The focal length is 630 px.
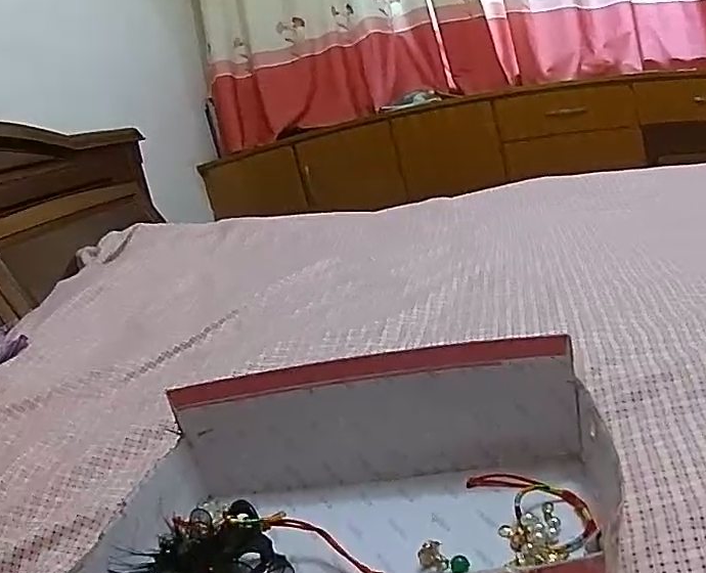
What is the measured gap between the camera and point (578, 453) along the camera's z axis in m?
0.360

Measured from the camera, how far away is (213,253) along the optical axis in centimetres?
125.7

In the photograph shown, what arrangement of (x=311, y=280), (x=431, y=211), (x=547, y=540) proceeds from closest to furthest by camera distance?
(x=547, y=540)
(x=311, y=280)
(x=431, y=211)

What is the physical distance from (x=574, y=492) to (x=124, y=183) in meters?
1.755

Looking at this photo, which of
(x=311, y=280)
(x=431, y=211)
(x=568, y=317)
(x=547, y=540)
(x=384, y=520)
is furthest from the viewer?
(x=431, y=211)

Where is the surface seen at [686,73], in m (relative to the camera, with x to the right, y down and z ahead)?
(1.179, -0.860, 2.004)

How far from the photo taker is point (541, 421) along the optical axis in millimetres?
360

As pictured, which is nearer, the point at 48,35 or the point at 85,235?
the point at 85,235

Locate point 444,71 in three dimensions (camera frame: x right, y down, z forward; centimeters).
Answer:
(34.6, -87.9, 240.7)

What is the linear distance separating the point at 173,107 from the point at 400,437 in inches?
88.51

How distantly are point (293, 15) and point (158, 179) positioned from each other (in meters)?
0.914

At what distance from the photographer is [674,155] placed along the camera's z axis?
211.6 cm

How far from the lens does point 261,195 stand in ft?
8.023

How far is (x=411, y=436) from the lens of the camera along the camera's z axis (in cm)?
38.7

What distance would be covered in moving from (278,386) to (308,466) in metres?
0.061

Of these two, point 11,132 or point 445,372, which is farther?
point 11,132

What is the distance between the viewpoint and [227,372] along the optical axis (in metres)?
0.643

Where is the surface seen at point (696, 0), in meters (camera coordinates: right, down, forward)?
(1.383, -1.318, 2.199)

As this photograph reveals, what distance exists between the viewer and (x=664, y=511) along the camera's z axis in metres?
0.280

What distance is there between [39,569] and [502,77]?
2420mm

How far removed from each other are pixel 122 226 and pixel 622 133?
169.2 cm

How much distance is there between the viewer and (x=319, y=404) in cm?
39.6

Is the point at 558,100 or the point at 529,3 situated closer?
the point at 558,100
